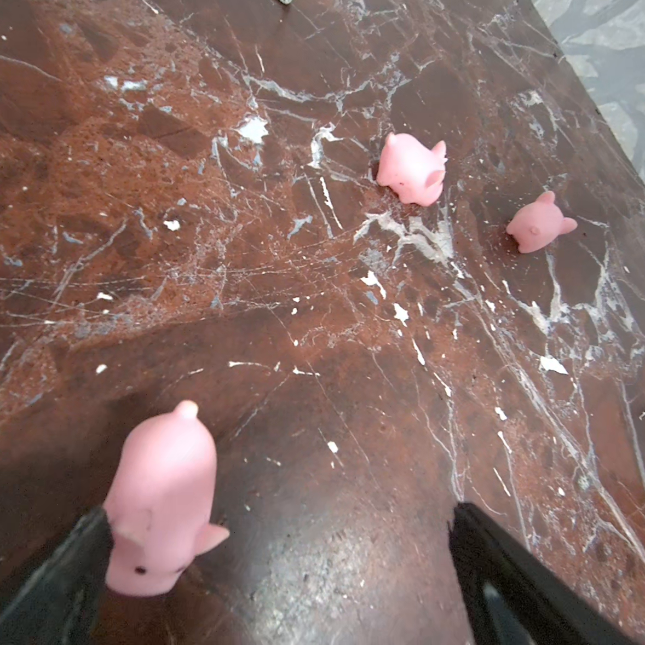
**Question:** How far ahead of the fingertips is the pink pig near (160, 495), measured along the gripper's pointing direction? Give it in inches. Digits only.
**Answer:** 0.4

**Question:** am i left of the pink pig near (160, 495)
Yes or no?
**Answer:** No.

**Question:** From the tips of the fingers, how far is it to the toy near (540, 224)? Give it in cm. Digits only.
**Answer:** 28.1

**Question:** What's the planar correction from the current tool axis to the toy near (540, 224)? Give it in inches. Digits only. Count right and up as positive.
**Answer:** 7.6, 0.9

